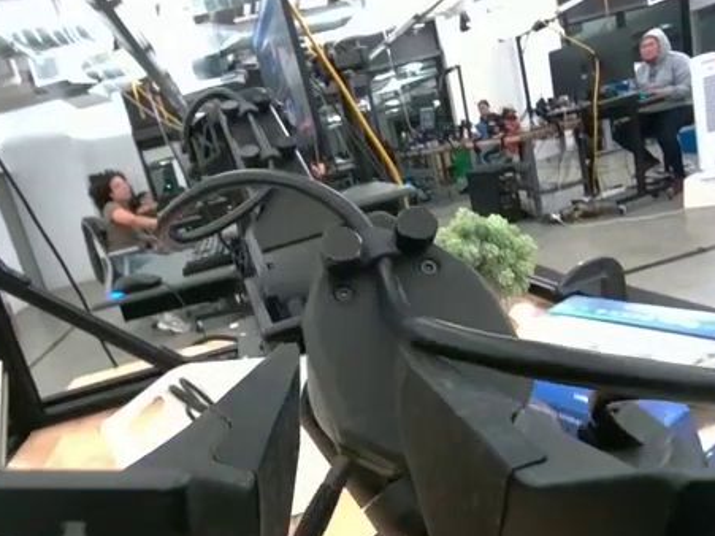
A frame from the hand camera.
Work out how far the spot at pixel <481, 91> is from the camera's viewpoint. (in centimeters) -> Measured from the camera, the spot at pixel <481, 91> is 487.8 centimeters away.
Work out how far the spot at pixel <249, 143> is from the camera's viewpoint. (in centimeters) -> Measured from the camera, the spot at pixel <249, 143> is 36.3 centimeters away.
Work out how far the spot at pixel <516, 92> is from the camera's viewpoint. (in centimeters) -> Measured from the camera, the spot at pixel <516, 92> is 487.3 centimeters away.
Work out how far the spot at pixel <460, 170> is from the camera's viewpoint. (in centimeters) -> Measured from the camera, the spot at pixel <460, 170> is 468.8 centimeters away.
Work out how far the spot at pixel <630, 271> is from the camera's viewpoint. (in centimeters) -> Measured from the camera, the spot at pixel <630, 271> is 281.5 centimeters away.
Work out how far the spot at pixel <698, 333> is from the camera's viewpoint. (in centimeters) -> Measured from the camera, the spot at pixel <698, 333> is 40.0 centimeters away.
